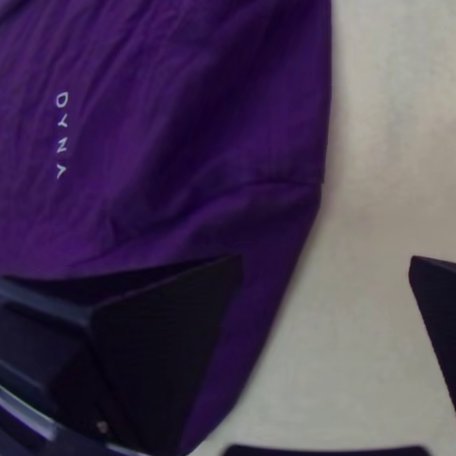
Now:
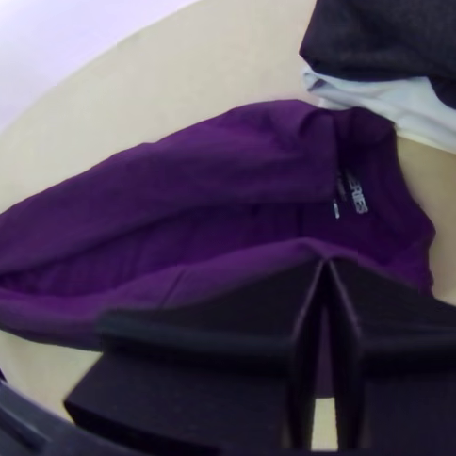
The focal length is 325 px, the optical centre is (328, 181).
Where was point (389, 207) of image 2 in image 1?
out of view
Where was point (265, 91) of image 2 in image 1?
out of view
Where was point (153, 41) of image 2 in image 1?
out of view
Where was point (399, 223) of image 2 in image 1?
out of view
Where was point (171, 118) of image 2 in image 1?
out of view
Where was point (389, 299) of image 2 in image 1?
on the gripper
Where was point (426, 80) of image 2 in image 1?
out of view
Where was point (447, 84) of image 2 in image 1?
out of view
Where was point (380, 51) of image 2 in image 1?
out of view
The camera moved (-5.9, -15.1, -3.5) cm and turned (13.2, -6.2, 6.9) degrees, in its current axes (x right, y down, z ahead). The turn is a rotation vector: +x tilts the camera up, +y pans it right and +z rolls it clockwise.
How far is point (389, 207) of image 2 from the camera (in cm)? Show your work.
Match in image 1: out of view, so can't triangulate
Estimated depth ≈ 21.9 cm
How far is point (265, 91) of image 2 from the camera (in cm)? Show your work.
Match in image 1: out of view, so can't triangulate
Estimated depth ≈ 27.6 cm
